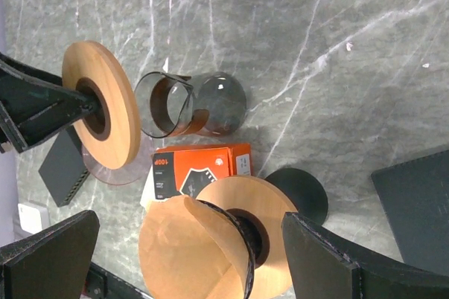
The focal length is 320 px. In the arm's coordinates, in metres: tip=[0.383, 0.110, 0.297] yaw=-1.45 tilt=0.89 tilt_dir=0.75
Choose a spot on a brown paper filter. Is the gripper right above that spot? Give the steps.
Brown paper filter: at (193, 248)
Where the gripper would land: (343, 155)
Gap right in the image ~ -0.079 m
Gap up in the image ~ -0.071 m
Image right, in the arm's axes = (cos(yaw), sin(yaw)) = (cos(-1.45), sin(-1.45)) = (0.121, -0.993)
Image up, in the arm's axes = (-sin(yaw), cos(yaw)) = (0.993, 0.121)
Move = gap right * image right + gap up * image up = -0.079 * (0.121, -0.993) + (-0.071) * (0.993, 0.121) = (-0.080, 0.070) m
Target = tip + move = (0.383, 0.110) + (-0.080, 0.070) = (0.303, 0.180) m
Length of the move = sqrt((-0.080)**2 + 0.070**2) = 0.106 m
Lined up (within 0.02 m)? 0.106 >= 0.02, so no
